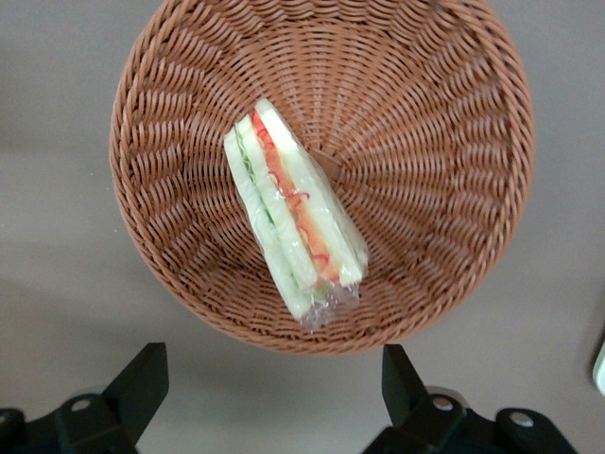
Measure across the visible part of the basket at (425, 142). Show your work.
Real size: about 29.0 cm
Opposite edges: (112, 177), (530, 177)
Apparent size = 530 - 112 = 418 px
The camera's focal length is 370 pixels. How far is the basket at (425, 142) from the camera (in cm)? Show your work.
Distance from the camera = focal length * real size / apparent size = 370 * 29.0 / 418 = 25.7 cm
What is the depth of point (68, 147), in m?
0.304
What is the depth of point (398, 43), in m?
0.264
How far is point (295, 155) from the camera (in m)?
0.235
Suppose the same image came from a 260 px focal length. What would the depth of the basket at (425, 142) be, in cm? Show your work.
Distance from the camera = focal length * real size / apparent size = 260 * 29.0 / 418 = 18.0 cm
